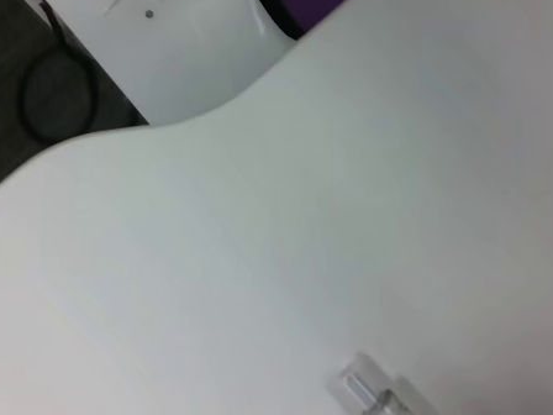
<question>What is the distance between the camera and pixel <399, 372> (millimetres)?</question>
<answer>210 millimeters</answer>
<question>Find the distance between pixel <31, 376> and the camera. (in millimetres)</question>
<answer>217 millimeters</answer>
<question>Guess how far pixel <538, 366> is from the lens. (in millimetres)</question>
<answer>207 millimeters</answer>
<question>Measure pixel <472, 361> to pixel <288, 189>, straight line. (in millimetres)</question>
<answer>69 millimeters</answer>
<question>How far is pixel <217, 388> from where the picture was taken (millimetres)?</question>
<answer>213 millimeters</answer>
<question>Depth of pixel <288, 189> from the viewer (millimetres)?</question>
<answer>213 millimeters</answer>
